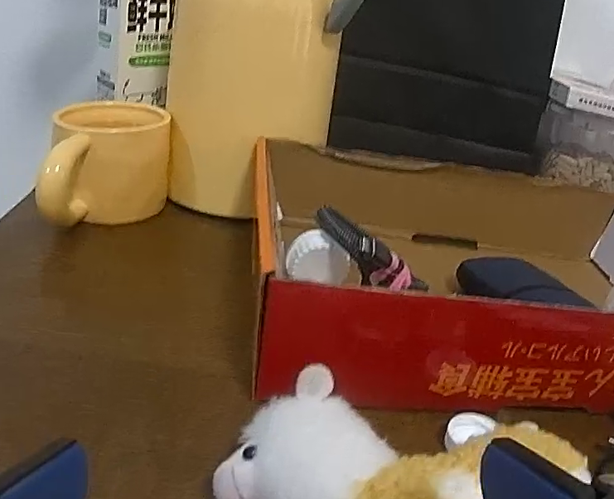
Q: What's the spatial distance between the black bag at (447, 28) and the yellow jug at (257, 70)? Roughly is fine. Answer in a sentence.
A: Going straight from the black bag at (447, 28) to the yellow jug at (257, 70) covers 232 millimetres.
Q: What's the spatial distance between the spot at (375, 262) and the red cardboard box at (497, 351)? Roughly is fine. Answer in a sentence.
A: Going straight from the spot at (375, 262) to the red cardboard box at (497, 351) covers 91 millimetres.
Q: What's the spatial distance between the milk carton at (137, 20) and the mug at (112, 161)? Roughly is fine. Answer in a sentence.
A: Going straight from the milk carton at (137, 20) to the mug at (112, 161) covers 160 millimetres.
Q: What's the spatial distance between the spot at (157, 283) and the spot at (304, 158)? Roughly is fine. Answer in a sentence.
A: Going straight from the spot at (157, 283) to the spot at (304, 158) covers 158 millimetres.
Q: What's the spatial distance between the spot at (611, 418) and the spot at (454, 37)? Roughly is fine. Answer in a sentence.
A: Going straight from the spot at (611, 418) to the spot at (454, 37) covers 405 millimetres.
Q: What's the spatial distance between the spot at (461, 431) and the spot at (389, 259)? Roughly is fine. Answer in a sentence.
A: Going straight from the spot at (461, 431) to the spot at (389, 259) covers 111 millimetres.
